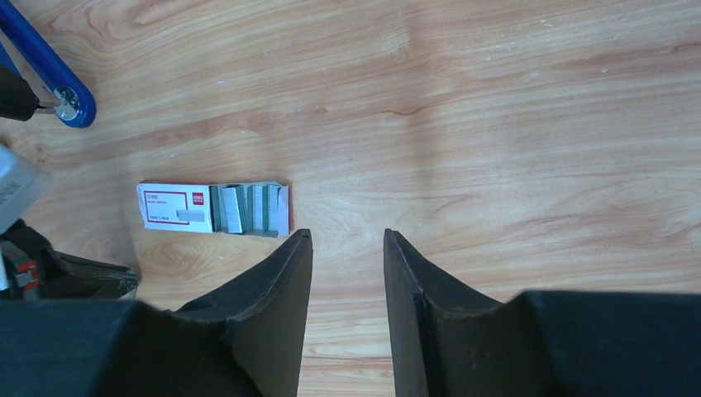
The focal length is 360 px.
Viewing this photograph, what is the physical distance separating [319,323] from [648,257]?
8.95 inches

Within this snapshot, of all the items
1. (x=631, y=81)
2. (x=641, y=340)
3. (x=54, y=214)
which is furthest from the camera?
(x=54, y=214)

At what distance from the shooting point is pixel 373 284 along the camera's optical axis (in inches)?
10.45

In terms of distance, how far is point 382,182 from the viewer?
0.817ft

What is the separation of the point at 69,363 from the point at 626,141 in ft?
0.861

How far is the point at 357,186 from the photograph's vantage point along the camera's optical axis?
0.254 meters

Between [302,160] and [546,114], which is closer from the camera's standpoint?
[546,114]

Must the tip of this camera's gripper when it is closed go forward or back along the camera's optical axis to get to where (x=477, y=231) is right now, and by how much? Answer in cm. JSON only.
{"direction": "forward", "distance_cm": 8.9}

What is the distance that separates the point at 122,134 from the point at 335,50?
19.7 cm

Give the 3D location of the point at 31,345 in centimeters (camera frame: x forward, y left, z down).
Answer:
(3.1, 2.8, 1.3)

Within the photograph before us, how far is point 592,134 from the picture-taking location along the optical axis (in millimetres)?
211

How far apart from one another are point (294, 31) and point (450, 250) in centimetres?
18.6

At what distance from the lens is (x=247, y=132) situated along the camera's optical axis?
268 mm

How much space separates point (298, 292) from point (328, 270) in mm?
163

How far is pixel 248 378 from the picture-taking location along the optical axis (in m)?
0.063

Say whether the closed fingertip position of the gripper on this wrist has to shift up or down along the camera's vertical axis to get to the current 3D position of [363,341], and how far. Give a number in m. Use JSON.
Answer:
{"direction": "down", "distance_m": 0.095}

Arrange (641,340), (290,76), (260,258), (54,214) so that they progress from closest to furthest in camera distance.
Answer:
(641,340), (290,76), (260,258), (54,214)

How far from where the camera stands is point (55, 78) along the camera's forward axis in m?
0.292

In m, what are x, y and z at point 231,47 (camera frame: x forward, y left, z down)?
(0.258, 0.085, -0.109)

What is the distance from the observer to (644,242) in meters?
0.214

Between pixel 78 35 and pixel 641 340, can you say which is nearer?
pixel 641 340

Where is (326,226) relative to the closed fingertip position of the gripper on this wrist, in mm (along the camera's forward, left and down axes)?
(117, 10, 4)

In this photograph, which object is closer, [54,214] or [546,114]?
[546,114]

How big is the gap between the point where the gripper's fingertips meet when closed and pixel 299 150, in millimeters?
126

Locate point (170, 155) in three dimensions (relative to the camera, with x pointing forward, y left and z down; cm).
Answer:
(29.0, 14.5, -3.3)

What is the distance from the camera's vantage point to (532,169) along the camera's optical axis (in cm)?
22.3

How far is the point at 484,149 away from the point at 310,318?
18.4cm
